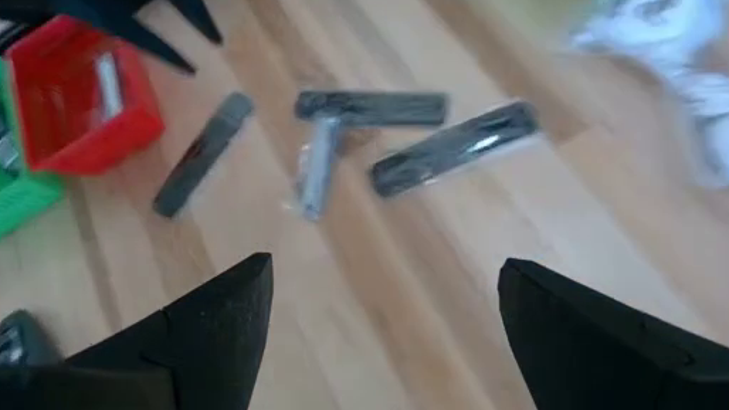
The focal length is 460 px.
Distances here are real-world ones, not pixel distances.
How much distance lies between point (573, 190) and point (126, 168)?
375mm

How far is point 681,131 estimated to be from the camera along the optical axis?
12.42 inches

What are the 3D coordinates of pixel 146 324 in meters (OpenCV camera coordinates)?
(-0.033, 0.018, 0.069)

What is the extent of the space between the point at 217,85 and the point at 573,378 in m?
0.406

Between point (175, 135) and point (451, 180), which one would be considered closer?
point (451, 180)

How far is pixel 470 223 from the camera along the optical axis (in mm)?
329

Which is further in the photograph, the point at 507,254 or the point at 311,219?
the point at 311,219

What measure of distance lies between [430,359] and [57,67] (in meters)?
0.451

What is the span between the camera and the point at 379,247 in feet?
1.111

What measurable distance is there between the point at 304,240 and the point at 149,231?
142 millimetres

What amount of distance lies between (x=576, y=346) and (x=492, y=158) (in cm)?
27.4

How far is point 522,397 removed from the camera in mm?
289

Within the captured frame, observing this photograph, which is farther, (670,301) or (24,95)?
(24,95)

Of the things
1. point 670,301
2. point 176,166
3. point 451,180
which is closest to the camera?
point 670,301

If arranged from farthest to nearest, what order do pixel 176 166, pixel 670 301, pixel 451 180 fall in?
pixel 176 166
pixel 451 180
pixel 670 301

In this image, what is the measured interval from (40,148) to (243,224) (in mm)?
200

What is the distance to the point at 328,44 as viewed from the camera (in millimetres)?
405

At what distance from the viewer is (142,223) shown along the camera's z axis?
0.391 metres

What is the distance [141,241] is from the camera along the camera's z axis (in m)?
0.386

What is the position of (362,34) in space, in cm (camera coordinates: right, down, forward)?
(-0.2, -14.9, 40.0)

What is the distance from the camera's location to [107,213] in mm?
403

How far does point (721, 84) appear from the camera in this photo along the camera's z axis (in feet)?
1.001

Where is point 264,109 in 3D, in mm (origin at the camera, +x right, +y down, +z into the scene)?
(-88, -84, 399)
